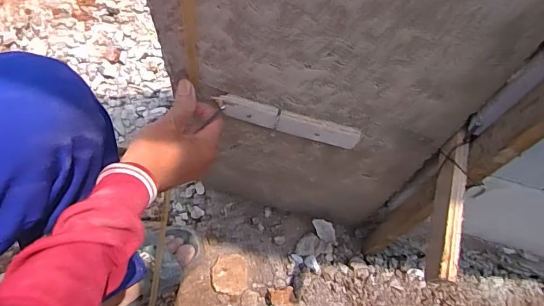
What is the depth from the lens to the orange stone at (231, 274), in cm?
74.1
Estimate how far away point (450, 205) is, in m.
0.39
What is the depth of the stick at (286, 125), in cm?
46.5
